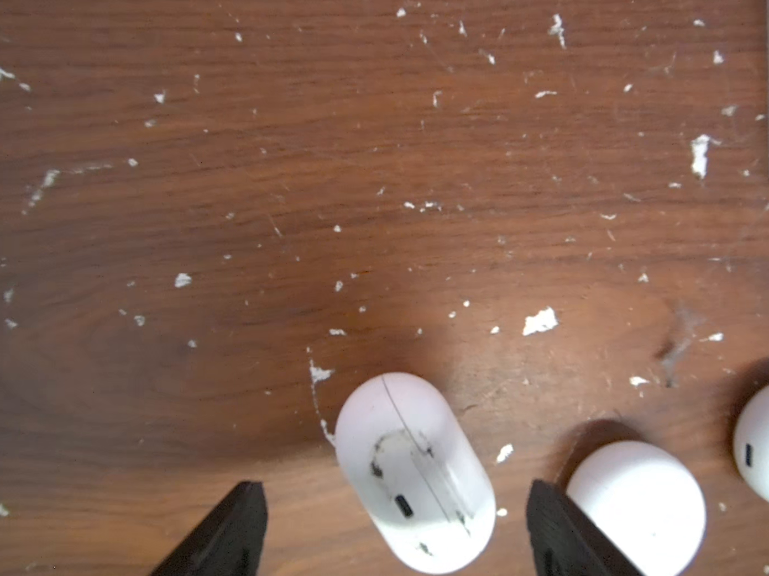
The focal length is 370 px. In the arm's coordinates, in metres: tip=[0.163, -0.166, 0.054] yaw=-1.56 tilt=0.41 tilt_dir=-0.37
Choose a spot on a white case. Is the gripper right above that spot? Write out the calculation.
White case: pixel (416, 473)
Spot straight below the gripper: (385, 458)
Error right in the picture ≈ 0.009 m
Error up in the picture ≈ -0.004 m
Picture right, in the arm's axes = (cos(yaw), sin(yaw)) = (cos(-1.56), sin(-1.56)) = (0.011, -1.000)
Picture up, in the arm's axes = (-sin(yaw), cos(yaw)) = (1.000, 0.011)
Move = error right * picture right + error up * picture up = 0.009 * (0.011, -1.000) + (-0.004) * (1.000, 0.011) = (-0.004, -0.009) m
New position = tip + move = (0.163, -0.166) + (-0.004, -0.009) = (0.159, -0.175) m
Length of the move = sqrt((-0.004)^2 + (-0.009)^2) = 0.010 m
Lined up (within 0.02 m)? 0.010 < 0.02, so yes
